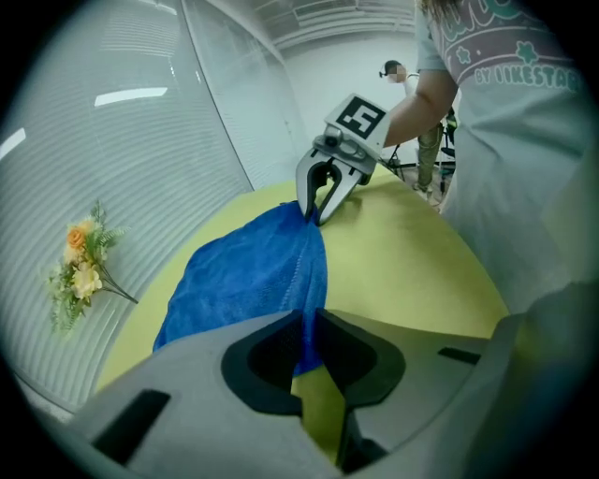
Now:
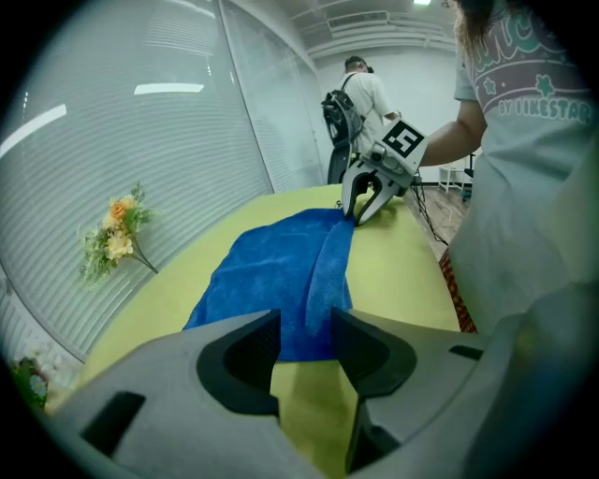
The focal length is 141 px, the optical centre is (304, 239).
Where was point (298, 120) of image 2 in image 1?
[270, 114]
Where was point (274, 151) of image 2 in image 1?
[249, 148]
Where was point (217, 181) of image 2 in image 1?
[191, 187]
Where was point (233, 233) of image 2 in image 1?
hidden
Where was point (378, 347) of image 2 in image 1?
on the gripper
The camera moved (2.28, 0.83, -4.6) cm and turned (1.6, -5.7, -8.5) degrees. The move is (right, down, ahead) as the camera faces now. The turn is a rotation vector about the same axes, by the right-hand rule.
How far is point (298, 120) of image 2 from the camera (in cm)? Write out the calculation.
Same point in image 1: (270, 114)
Lens distortion: too large to triangulate
Depth by eye ≈ 108.5 cm
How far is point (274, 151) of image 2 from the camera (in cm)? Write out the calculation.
Same point in image 1: (249, 148)
Lens distortion: too large to triangulate
Depth by eye ≈ 80.3 cm
